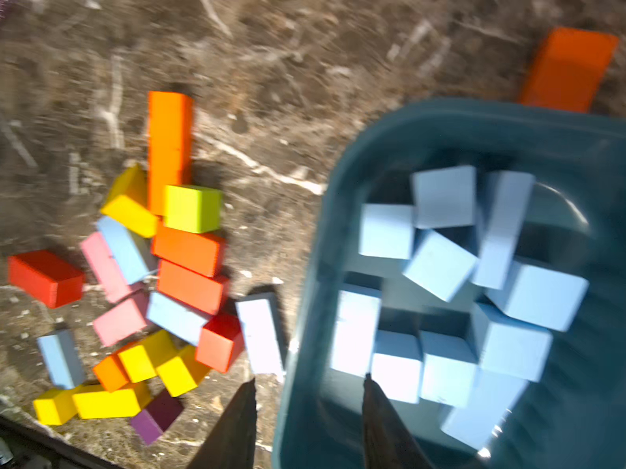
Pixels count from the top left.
Should the end effector go left or right so it's aligned with the glittery purple bar located at (154, 419)? -> Left
what's the in-plane offset to the orange block located at (572, 60) from the tool tip's line -> 138 millimeters to the right and 106 millimeters up
In the wrist cam, what up/down offset separates the end effector's pointing axis from the glittery purple bar located at (154, 419)? -> 161 millimeters down
Quick sanity check: is the blue block located at (57, 344) closer than 500 millimeters to the end effector tips? (yes/no) -> Yes
what's the forward distance to the orange block located at (572, 60) from the fingertips along the gripper's axis -> 102 millimeters
Report the distance the glittery purple bar located at (154, 419) lies ahead of the fingertips along the gripper's heading. -> 90 millimeters
